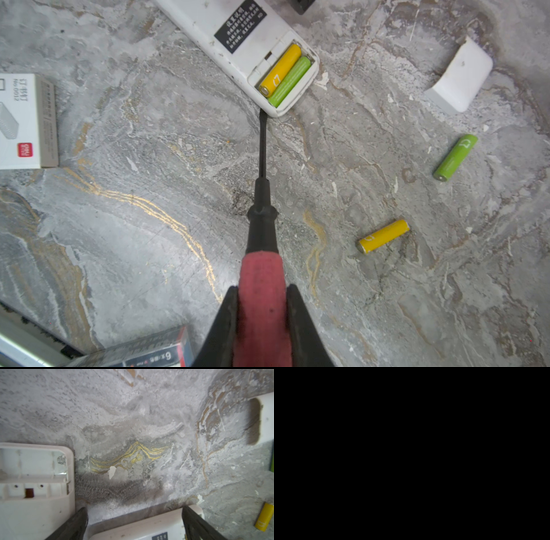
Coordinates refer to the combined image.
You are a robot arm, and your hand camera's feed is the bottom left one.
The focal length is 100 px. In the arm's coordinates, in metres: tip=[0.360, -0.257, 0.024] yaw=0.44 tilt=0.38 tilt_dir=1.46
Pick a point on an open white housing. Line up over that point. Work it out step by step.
Open white housing: at (37, 502)
Going straight down, the gripper lands at: (130, 504)
Gap right in the image ≈ -0.075 m
Gap up in the image ≈ 0.021 m
Image right, in the arm's axes = (cos(yaw), sin(yaw)) = (cos(0.44), sin(0.44)) = (0.905, 0.426)
Image up, in the arm's axes = (-sin(yaw), cos(yaw)) = (-0.426, 0.905)
Move = gap right · image right + gap up · image up = -0.075 · (0.905, 0.426) + 0.021 · (-0.426, 0.905) = (-0.077, -0.013) m
New position = tip + move = (0.360, -0.257) + (-0.077, -0.013) = (0.283, -0.270) m
Length of the move = √((-0.077)² + (-0.013)²) = 0.078 m
Lined up already (within 0.02 m)? 0.078 ≥ 0.02, so no
